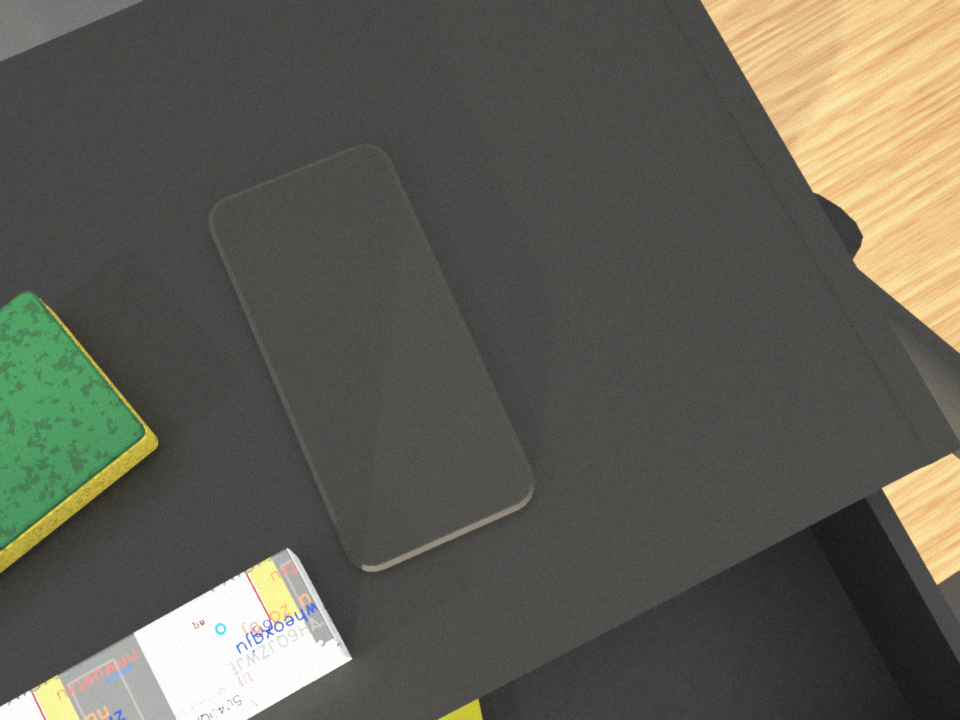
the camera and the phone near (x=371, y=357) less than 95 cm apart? Yes
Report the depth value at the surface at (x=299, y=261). 51.6 cm
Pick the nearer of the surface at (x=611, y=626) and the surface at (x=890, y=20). The surface at (x=611, y=626)
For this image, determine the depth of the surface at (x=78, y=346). 48.7 cm
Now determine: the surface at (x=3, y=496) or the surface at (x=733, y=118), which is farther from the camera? The surface at (x=733, y=118)
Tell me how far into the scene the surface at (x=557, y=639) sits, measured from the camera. 49.5 cm
